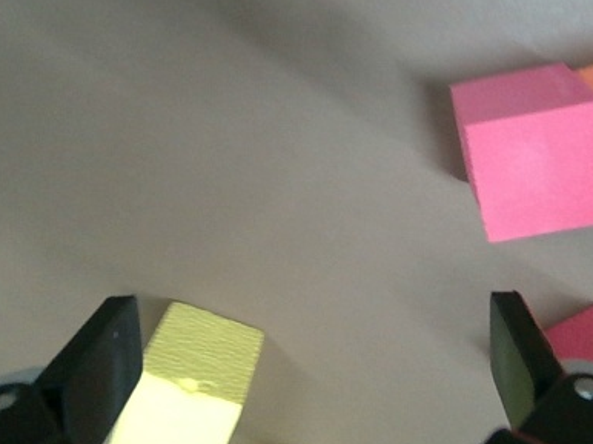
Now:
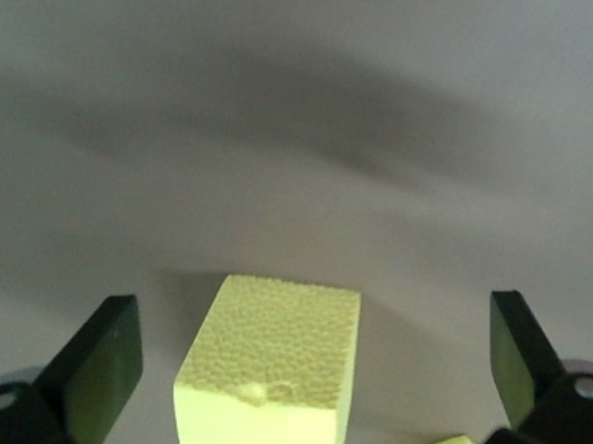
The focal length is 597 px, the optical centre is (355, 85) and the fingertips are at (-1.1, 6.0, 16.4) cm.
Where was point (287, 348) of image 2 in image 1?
[212, 360]
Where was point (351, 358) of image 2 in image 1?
[252, 375]
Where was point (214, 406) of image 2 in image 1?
[162, 388]
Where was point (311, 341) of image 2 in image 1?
[228, 359]
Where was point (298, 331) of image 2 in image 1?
[221, 350]
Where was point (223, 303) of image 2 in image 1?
[170, 321]
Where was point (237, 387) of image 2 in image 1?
[178, 379]
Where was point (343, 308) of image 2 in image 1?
[251, 340]
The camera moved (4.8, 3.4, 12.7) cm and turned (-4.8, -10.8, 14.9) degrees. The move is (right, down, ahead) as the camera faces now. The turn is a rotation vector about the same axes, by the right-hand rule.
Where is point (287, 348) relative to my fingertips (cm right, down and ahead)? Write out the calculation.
Match in image 1: (212, 360)
Lens distortion: small
With the camera's turn undone = (212, 360) rotated by (4.8, 10.8, -14.9) degrees = (394, 310)
Shift in x = 394 - 287 = 107 px
Pixels from centre = 394 - 355 = 39 px
Depth = (focal length * move right - pixels from centre * move ahead) / shift = (597 * 4.8 - 39 * 12.7) / 107 = (2865.6 - 495.3) / 107 = 2370.3 / 107 = 22.2 cm
Right of the camera = (x - centre x) * depth / focal length = (287 - 355) * 22.2 / 597 = -2.5 cm
Down from the camera = (y - centre y) * depth / focal length = (348 - 85) * 22.2 / 597 = 9.8 cm
Offset = (right, down, depth) - fingertips = (-2.5, 9.8, 22.2) - (-1.1, 6.0, 16.4) = (-1.4, 3.8, 5.8) cm
If I closed now, would that point be between the fingertips? no
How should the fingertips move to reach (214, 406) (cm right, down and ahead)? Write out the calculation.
Match in image 1: (162, 388)
Lens distortion: small
With the camera's turn undone = (162, 388) rotated by (4.8, 10.8, -14.9) degrees = (356, 343)
Shift in x = 356 - 214 = 142 px
Pixels from centre = 356 - 355 = 1 px
Depth = (focal length * move right - pixels from centre * move ahead) / shift = (597 * 4.8 - 1 * 12.7) / 142 = (2865.6 - 12.7) / 142 = 2852.9 / 142 = 20.1 cm
Right of the camera = (x - centre x) * depth / focal length = (214 - 355) * 20.1 / 597 = -4.7 cm
Down from the camera = (y - centre y) * depth / focal length = (406 - 85) * 20.1 / 597 = 10.8 cm
Offset = (right, down, depth) - fingertips = (-4.7, 10.8, 20.1) - (-1.1, 6.0, 16.4) = (-3.6, 4.8, 3.7) cm
If I closed now, would that point be between the fingertips? no
